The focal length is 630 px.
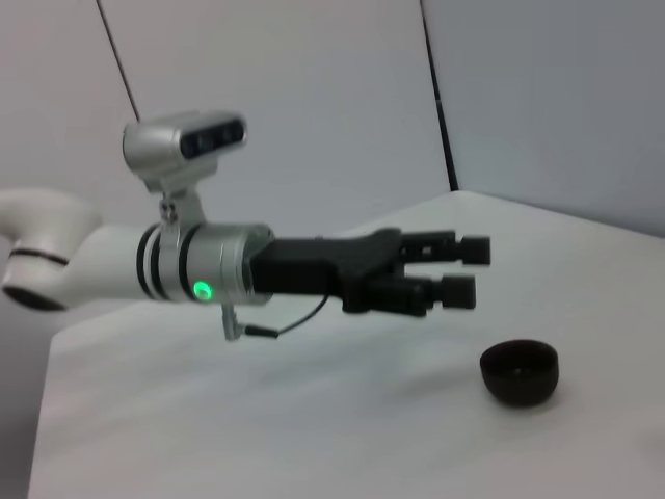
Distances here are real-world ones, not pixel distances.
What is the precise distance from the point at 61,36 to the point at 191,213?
1.330 feet

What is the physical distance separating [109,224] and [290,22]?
0.340m

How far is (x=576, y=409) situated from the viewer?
0.414m

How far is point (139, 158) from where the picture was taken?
0.405 metres

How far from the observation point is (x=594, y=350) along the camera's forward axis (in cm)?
47.1

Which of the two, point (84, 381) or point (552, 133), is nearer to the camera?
point (84, 381)

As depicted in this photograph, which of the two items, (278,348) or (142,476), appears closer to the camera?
(142,476)

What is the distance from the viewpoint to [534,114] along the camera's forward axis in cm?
73.3

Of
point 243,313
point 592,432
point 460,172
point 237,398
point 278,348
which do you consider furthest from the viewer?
point 460,172

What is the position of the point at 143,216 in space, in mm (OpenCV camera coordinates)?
(-249, -44, 806)

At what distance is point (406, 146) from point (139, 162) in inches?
21.57

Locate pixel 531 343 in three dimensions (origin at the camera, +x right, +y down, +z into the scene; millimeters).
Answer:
(136, 66, 448)

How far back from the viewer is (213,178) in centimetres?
81.7

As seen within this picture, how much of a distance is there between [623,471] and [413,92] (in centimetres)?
62.9

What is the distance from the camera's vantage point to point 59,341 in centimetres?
75.2

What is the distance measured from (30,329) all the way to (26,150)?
0.217 m

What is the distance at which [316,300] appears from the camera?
684mm

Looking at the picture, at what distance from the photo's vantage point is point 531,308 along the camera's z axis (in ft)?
1.817

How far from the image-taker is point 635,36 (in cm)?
57.6

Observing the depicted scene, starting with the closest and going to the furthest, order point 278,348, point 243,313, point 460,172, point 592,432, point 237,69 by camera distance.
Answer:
point 592,432
point 278,348
point 243,313
point 237,69
point 460,172

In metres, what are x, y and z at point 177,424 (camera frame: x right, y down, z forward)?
(-0.131, 0.140, 0.510)

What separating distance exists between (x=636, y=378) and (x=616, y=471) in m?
0.094

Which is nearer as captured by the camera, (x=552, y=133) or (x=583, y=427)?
(x=583, y=427)
